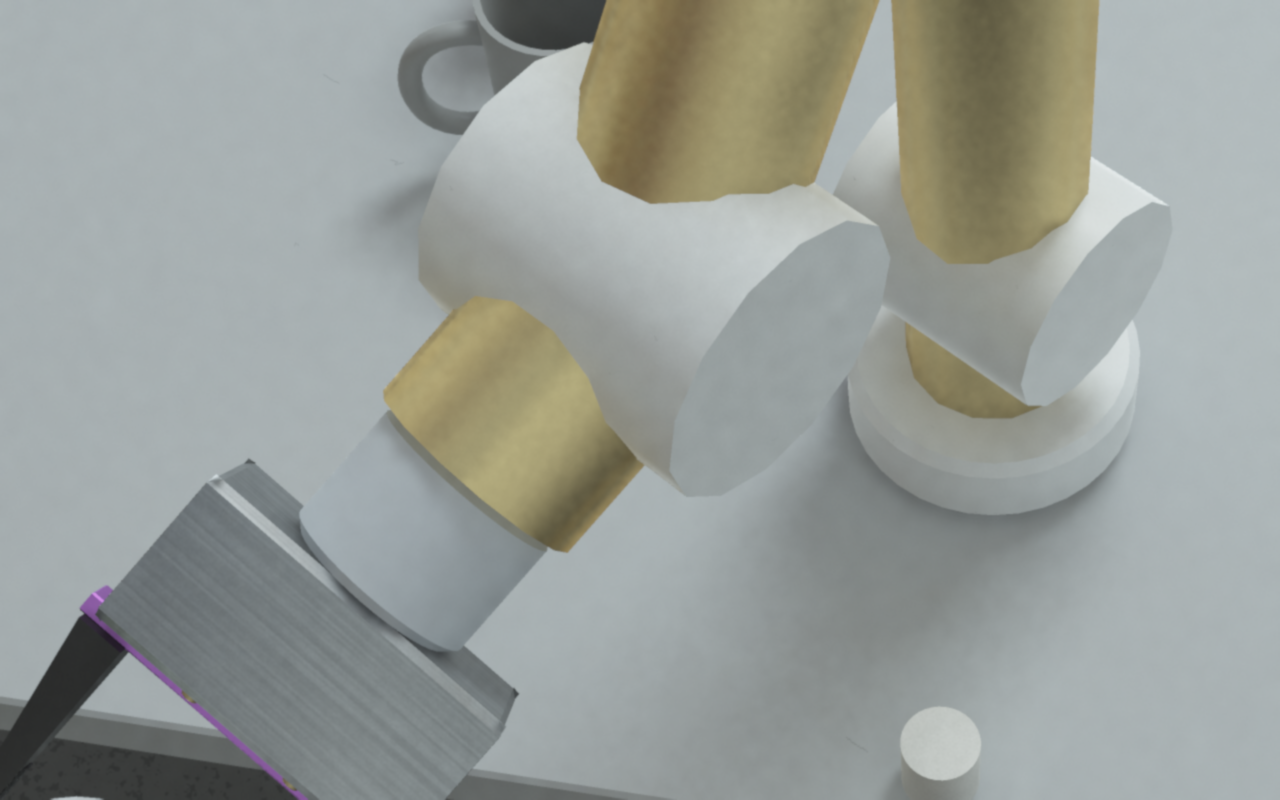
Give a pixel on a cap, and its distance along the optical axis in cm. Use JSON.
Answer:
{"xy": [940, 755], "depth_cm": 86.9}

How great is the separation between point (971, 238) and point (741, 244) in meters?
0.245

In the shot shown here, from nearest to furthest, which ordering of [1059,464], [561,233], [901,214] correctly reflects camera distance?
[561,233], [901,214], [1059,464]

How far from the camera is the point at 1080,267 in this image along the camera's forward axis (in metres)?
0.834

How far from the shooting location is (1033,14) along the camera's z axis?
0.737 meters

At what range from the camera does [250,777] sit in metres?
1.585

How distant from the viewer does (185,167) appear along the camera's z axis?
1076mm

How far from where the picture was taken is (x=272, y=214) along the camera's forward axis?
41.66 inches

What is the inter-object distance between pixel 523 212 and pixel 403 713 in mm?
130

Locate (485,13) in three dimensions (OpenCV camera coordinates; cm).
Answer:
(-6.1, -15.2, 99.9)

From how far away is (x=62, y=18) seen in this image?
3.703 ft

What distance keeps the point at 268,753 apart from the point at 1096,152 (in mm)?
517

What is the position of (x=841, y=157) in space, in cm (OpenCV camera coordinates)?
(8.3, -10.0, 104.4)

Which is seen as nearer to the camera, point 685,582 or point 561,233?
point 561,233

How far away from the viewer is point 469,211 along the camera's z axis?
0.636 m

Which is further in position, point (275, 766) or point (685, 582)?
point (685, 582)

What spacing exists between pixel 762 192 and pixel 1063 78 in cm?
18.7

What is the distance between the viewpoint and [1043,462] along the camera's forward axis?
0.920m
